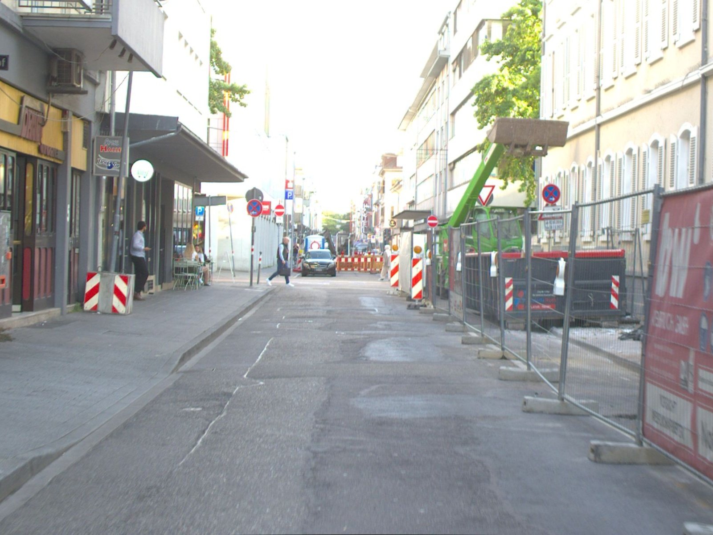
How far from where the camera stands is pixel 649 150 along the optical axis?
115 ft

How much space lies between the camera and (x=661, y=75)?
3427cm

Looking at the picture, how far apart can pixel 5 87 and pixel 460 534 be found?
575 inches

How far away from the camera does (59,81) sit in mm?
24600

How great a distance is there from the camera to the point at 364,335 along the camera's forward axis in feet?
83.4

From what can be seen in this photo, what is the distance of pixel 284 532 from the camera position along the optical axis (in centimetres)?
801

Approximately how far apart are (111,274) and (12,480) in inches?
773

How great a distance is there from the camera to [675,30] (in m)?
33.7

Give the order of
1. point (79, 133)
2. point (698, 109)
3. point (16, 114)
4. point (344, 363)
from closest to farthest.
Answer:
point (344, 363) < point (16, 114) < point (79, 133) < point (698, 109)

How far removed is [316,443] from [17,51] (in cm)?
1156

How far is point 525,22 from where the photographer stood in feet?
242

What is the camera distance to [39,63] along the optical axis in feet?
75.3

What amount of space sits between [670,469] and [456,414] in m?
3.42

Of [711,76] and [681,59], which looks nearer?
[711,76]

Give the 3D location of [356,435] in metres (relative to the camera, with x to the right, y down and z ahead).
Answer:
(0.00, 1.34, 12.24)

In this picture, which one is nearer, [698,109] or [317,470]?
[317,470]

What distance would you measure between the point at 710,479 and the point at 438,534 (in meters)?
3.22

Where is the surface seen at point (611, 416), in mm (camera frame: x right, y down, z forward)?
(2388, 1382, 14297)

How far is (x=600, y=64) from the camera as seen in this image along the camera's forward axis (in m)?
42.5

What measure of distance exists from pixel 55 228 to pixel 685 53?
14017mm

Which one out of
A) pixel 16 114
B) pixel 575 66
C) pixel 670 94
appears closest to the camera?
pixel 16 114

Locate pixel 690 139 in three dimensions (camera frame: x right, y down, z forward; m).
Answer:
(6.79, -2.59, 31.02)

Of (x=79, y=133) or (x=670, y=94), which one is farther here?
(x=670, y=94)
